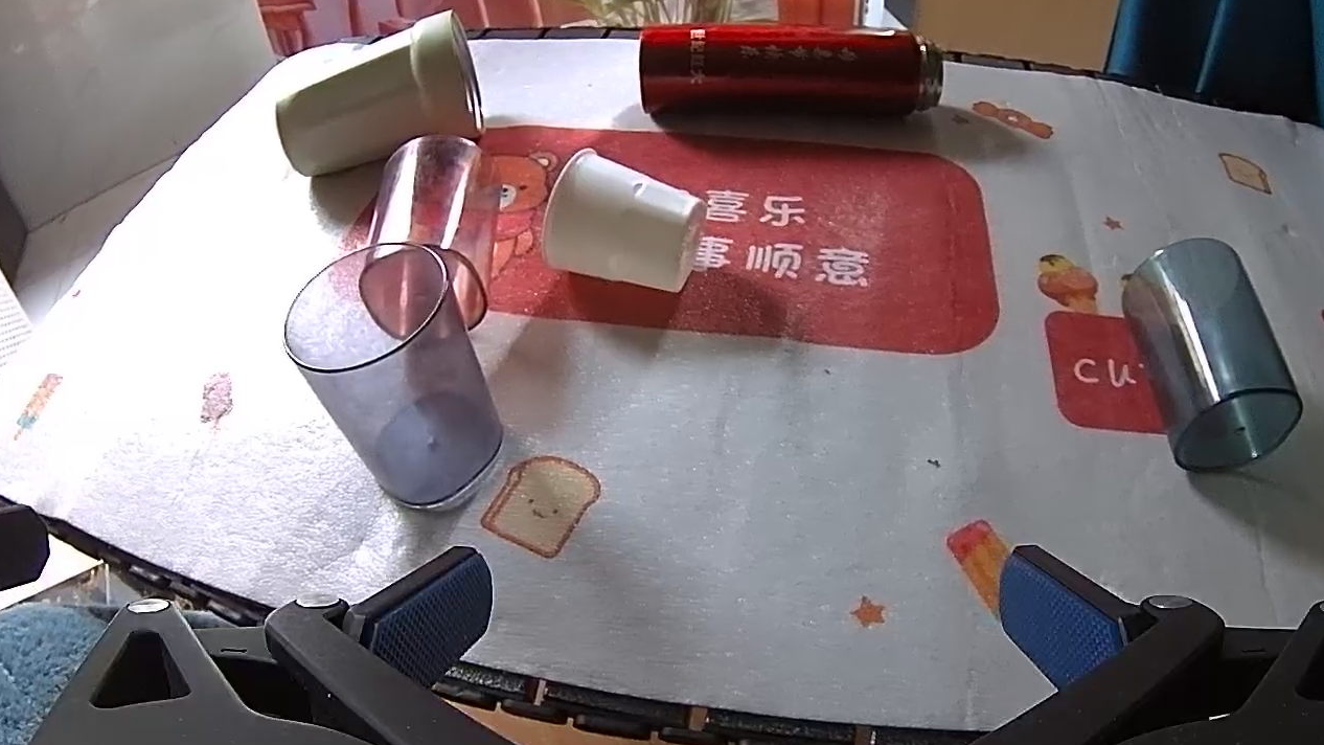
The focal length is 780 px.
- Give the pixel coordinates of a blue-grey cup.
- (1207, 355)
- Point to the red flask.
- (789, 69)
- Where in the image can you see the small white cup?
- (621, 229)
